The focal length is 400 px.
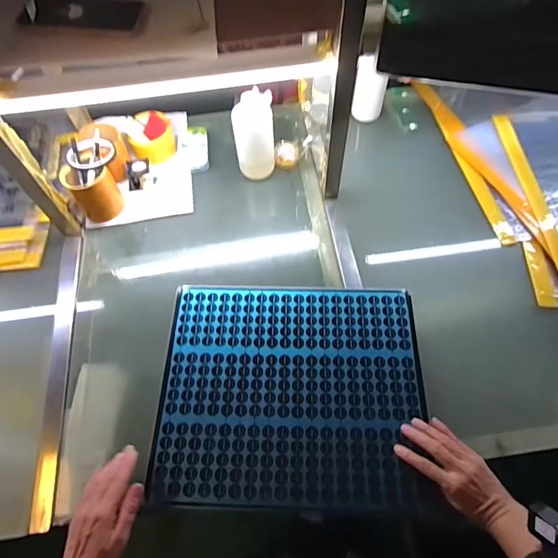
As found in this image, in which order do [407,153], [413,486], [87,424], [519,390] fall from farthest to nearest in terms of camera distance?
[407,153], [519,390], [87,424], [413,486]

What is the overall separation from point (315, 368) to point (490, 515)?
293 mm

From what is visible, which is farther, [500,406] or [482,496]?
[500,406]

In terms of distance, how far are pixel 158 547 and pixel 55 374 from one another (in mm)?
684

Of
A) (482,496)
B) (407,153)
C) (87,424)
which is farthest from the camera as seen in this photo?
(407,153)

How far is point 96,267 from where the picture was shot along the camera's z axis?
2.510 ft

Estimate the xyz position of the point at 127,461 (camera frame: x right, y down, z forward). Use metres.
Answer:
(-0.207, 0.250, 0.551)

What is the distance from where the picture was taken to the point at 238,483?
0.57m

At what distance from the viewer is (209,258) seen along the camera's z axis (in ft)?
2.48

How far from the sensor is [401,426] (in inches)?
22.98

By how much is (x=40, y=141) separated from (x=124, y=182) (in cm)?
25.6

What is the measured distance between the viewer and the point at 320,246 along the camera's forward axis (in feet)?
2.49

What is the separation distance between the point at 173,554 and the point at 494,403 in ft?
2.97

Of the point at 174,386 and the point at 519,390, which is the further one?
the point at 519,390

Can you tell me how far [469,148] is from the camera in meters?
0.86

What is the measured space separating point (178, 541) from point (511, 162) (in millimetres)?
1232

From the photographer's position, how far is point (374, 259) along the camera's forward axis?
3.443 ft

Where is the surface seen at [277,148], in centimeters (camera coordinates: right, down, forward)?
(-0.3, -26.8, 82.4)

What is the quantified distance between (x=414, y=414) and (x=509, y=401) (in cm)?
22.9

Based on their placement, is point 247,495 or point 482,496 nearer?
point 482,496

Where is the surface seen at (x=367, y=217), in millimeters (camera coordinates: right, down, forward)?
(236, -164, 1073)

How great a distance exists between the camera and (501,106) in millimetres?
952

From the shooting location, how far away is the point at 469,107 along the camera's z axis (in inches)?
38.53
